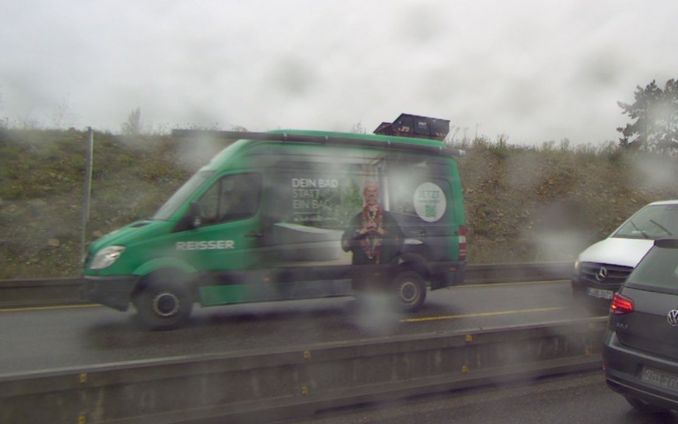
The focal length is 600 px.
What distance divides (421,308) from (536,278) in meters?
6.14

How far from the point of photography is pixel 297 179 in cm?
914

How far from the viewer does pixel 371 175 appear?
31.5 ft

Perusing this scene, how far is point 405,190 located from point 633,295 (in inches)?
245

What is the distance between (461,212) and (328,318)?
290 cm

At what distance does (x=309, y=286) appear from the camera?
30.0 feet

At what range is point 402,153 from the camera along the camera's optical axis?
32.4ft

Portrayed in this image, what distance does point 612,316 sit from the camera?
3553 mm

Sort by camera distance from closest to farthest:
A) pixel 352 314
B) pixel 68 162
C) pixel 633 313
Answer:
pixel 633 313 → pixel 352 314 → pixel 68 162

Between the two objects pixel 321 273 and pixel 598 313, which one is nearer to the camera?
pixel 598 313

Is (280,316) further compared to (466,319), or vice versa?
(466,319)

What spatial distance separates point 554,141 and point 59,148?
2594 cm

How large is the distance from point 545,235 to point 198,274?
18859 millimetres

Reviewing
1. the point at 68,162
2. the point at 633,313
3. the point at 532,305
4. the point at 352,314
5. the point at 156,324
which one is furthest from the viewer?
the point at 68,162

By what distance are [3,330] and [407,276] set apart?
21.9ft

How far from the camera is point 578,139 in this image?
1394 inches

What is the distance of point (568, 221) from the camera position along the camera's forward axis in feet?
84.4

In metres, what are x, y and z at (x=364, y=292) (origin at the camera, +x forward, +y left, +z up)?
(9.39, -0.41, -1.20)

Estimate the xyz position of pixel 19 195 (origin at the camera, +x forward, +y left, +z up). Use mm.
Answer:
(19052, 9176, 437)

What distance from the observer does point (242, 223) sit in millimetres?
8796

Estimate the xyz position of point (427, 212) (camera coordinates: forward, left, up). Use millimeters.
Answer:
(9878, -1477, -12)

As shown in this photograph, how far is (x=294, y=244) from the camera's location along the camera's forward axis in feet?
29.6

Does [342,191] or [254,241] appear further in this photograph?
[342,191]
